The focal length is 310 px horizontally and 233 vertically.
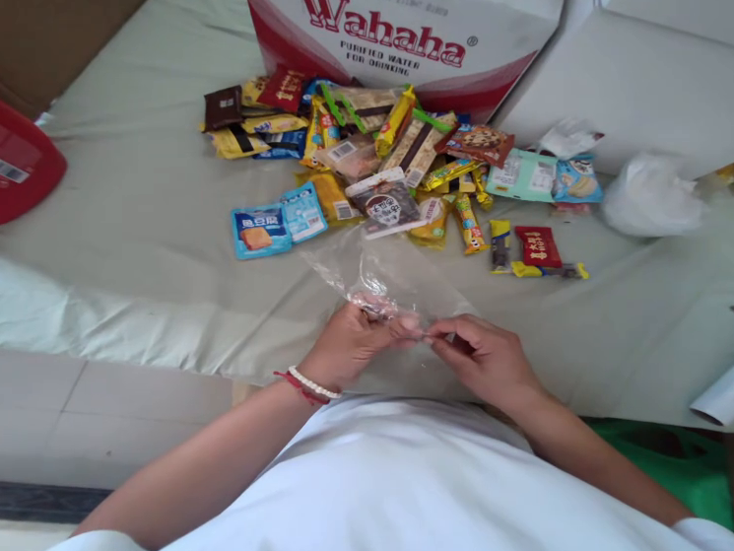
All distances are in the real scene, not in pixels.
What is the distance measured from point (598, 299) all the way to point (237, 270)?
480 millimetres

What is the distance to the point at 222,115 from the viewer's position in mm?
415

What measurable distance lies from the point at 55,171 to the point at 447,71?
497mm

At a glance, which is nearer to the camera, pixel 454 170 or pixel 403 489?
pixel 403 489

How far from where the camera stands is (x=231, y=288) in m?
0.380

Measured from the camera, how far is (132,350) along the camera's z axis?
0.358 metres

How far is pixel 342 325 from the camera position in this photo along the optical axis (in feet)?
1.021

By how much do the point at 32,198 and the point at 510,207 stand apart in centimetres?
60.4

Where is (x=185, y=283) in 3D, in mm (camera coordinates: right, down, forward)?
(-211, 12, 376)

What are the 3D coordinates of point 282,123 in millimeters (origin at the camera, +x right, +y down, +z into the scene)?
(-109, -258, 410)

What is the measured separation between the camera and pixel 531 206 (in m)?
0.459

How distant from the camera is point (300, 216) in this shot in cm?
39.5

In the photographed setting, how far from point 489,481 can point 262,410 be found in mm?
188

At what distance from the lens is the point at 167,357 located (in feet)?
1.160

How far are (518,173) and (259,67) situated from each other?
435 millimetres

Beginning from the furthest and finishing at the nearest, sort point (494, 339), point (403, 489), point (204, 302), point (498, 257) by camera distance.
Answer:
1. point (498, 257)
2. point (204, 302)
3. point (494, 339)
4. point (403, 489)

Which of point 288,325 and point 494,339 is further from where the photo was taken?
point 288,325

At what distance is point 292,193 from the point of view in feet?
1.316

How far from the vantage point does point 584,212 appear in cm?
46.6

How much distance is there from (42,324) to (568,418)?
54.7cm

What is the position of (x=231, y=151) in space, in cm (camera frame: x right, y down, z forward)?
(-17.2, -20.9, 40.9)

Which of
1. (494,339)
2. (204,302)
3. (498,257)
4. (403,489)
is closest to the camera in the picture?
(403,489)
